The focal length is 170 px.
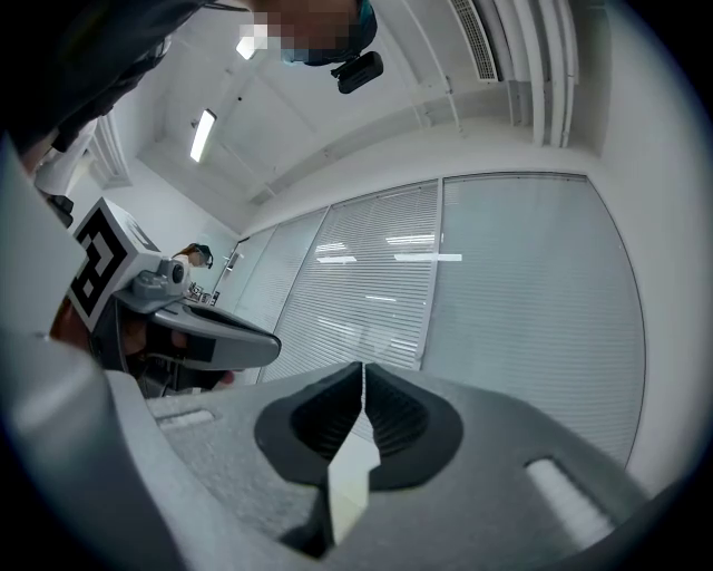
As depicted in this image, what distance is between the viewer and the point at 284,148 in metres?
2.25

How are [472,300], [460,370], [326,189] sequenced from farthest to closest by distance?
[326,189]
[472,300]
[460,370]

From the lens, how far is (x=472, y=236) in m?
0.79

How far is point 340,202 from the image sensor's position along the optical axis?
165.4 cm

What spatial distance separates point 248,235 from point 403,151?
3.09m

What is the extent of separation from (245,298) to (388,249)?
172.8 centimetres

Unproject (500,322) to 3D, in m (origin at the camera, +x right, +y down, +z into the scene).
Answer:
(0.580, 0.170, 0.557)

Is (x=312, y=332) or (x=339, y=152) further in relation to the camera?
(x=339, y=152)

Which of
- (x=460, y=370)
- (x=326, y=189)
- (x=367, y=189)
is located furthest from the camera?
(x=326, y=189)

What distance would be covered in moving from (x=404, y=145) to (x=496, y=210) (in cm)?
147.3

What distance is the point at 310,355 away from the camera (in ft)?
3.13

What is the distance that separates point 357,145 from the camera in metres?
2.12

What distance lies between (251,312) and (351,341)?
123.9 centimetres

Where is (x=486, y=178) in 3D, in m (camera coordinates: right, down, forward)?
(0.880, -0.704, 0.889)

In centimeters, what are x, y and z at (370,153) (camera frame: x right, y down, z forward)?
(16.2, -171.4, 194.3)

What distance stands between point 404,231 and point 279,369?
125.5 centimetres

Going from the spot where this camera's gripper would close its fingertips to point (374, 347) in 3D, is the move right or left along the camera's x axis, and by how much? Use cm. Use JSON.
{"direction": "right", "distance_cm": 8.8}

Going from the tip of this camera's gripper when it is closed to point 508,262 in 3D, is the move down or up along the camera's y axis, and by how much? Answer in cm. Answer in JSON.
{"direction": "up", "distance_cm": 14.0}

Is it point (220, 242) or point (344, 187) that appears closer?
point (344, 187)

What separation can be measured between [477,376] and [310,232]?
5.643 ft

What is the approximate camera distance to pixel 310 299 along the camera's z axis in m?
1.19

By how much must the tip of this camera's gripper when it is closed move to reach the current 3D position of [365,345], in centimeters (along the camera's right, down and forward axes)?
(4.6, 27.0, 71.4)

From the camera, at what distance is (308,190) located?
238.4 centimetres

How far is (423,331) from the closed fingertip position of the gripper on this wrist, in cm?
68.7

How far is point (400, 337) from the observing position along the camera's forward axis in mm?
754

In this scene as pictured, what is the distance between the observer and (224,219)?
3255 mm

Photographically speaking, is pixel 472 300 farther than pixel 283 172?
No
